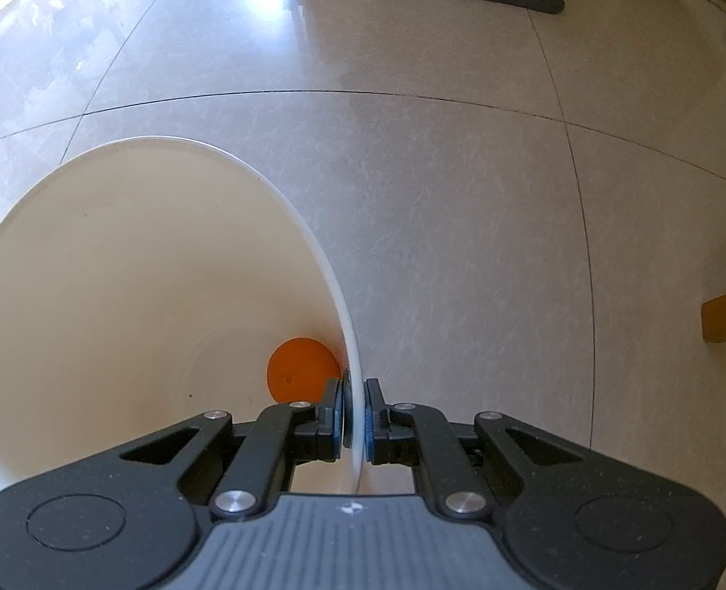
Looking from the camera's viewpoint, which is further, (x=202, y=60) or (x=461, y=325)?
(x=202, y=60)

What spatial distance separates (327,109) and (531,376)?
0.425 meters

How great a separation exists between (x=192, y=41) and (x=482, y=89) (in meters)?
0.496

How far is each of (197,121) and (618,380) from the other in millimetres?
660

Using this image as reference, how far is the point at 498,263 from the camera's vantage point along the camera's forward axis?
41.9 centimetres

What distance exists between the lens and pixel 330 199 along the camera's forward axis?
1.493 feet

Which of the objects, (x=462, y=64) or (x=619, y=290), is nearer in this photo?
(x=619, y=290)

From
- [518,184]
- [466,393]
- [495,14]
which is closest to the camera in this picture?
[466,393]

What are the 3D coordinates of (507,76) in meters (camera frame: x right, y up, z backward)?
(0.223, 0.339, -0.508)

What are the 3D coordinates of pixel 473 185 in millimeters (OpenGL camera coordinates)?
(135, 135, -451)

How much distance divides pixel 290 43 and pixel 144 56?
28.3cm

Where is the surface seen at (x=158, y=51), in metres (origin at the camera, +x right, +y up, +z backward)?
(-0.369, 0.441, -0.532)

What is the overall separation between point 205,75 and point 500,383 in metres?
0.605

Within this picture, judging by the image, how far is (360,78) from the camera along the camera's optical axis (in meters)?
0.505

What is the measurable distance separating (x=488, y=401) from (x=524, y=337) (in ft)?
0.262

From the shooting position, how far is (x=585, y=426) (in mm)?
371

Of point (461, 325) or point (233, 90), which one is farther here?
point (233, 90)

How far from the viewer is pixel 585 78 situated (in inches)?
20.28

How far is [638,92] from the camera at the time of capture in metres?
0.515

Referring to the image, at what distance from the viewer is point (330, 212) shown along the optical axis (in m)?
0.450

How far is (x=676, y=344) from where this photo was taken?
1.288ft

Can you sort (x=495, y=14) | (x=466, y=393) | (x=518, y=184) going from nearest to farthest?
(x=466, y=393), (x=518, y=184), (x=495, y=14)

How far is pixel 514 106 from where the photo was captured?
19.35 inches
